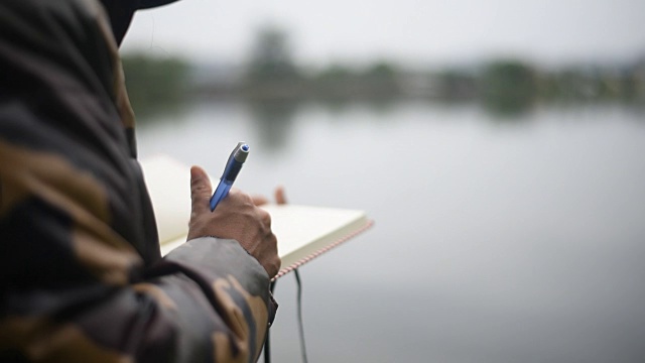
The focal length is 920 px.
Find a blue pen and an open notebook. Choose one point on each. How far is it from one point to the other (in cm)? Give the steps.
Blue pen: at (230, 172), depth ≈ 81.5 cm
Open notebook: at (285, 218), depth ≈ 116.4 cm
Offset across the image ≈ 6.5 cm
Depth offset = 116.4 − 81.5 = 34.9 cm
Total distance = √(offset across the image² + depth offset²) = √(6.5² + 34.9²) = 35.5 cm
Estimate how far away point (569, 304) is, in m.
1.731
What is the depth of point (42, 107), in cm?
60.5
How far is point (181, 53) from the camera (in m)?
1.636
